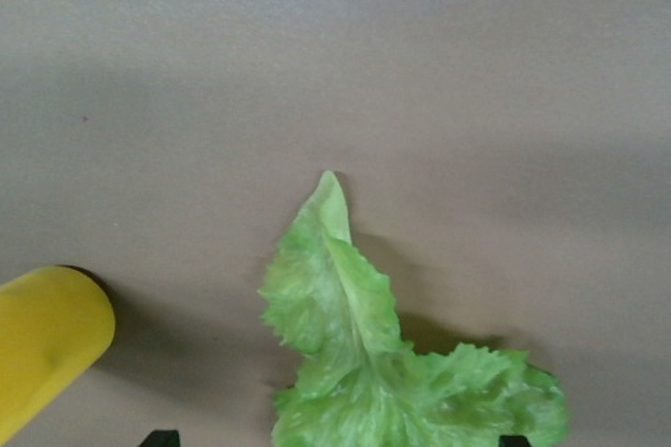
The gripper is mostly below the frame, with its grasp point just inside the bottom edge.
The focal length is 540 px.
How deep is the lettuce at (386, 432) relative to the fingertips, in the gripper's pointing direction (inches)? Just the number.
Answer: 2.5
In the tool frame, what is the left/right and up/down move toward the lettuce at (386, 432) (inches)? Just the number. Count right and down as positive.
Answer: 0.6, 1.0
